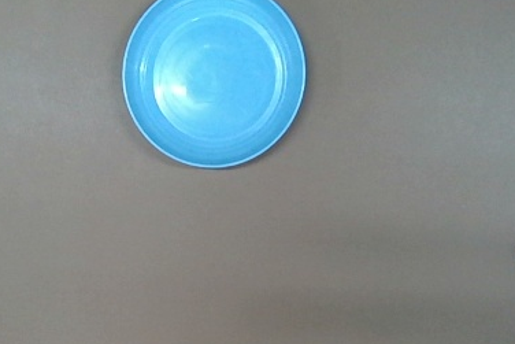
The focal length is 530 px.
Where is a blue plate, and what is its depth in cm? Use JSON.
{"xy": [214, 73], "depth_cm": 59.3}
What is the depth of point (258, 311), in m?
0.642
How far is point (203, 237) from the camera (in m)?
0.631
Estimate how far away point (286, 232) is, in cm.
62.5
